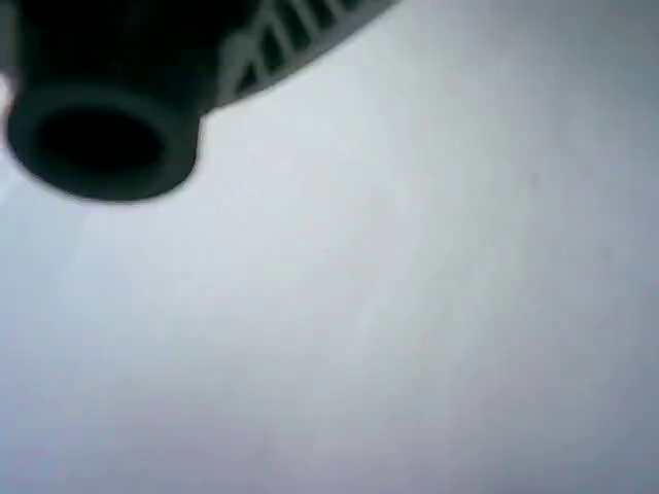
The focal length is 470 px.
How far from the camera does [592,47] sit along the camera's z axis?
20.2 centimetres

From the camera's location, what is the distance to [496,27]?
0.20 m

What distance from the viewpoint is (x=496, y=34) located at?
20.0cm

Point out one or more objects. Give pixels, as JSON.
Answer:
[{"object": "held sleeve", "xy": [102, 140]}]

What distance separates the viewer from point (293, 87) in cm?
19.9

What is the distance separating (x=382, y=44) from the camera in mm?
198

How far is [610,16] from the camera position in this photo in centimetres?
20.0

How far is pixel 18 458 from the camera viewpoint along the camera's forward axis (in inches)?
8.84

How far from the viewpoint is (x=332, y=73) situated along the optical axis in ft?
0.65

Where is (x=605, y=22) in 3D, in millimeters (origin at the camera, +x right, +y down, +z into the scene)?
(121, -93, 200)
